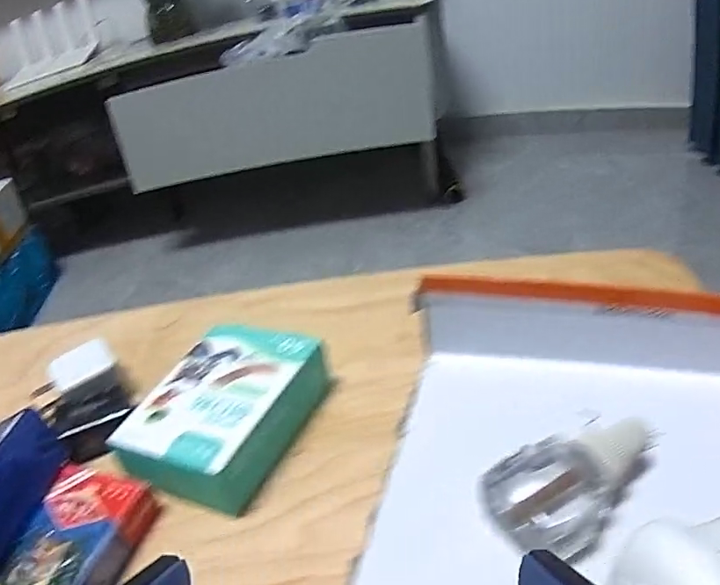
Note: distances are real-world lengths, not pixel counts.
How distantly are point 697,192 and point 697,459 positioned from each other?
1366mm

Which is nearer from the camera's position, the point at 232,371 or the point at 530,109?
the point at 232,371

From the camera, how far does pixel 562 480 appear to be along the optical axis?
0.24 meters

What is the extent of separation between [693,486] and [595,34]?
5.542 feet

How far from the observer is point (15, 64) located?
5.030 feet

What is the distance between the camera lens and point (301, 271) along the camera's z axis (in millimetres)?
1301

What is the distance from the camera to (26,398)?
1.298 feet

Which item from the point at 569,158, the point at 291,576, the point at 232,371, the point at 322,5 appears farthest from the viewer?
the point at 569,158

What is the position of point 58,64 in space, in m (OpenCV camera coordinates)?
(-0.735, -0.595, 1.448)

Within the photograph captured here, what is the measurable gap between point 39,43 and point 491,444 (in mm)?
1684

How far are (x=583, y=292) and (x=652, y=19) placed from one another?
1671mm

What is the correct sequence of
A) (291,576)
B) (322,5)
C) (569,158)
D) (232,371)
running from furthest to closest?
1. (569,158)
2. (322,5)
3. (232,371)
4. (291,576)

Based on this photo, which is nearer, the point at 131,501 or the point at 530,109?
the point at 131,501

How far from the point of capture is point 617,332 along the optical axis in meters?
0.32

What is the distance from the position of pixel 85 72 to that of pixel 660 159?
1412 millimetres

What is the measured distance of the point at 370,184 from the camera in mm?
1592

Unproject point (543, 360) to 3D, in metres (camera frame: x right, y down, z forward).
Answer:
(0.098, 0.035, 0.340)

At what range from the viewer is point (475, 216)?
1.41 meters

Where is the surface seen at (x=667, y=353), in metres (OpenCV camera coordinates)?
(0.159, 0.027, 0.314)

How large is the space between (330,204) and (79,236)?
0.68 m

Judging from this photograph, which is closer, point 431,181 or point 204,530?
point 204,530

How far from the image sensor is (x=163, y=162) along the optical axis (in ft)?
4.25

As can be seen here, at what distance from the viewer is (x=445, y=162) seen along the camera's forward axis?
155.3 centimetres
